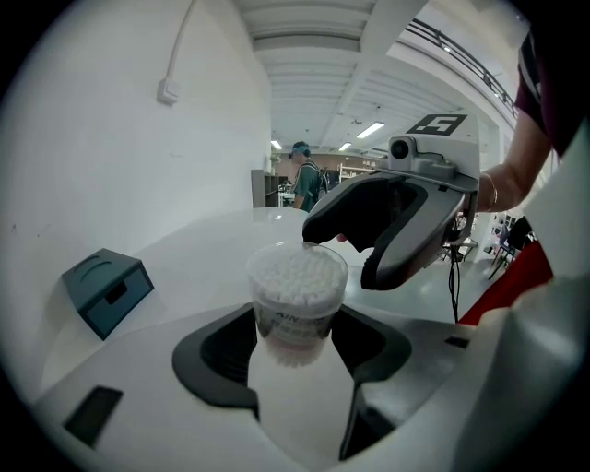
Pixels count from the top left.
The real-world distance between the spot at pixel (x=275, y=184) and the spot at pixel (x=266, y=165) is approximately thirty-three centimetres.
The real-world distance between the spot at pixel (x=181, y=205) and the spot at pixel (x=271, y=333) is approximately sixty-nine centimetres.
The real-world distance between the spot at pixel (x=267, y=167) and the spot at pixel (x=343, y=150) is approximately three hundred fifty-six centimetres.
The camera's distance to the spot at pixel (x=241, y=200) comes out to one hundred eighteen centimetres.
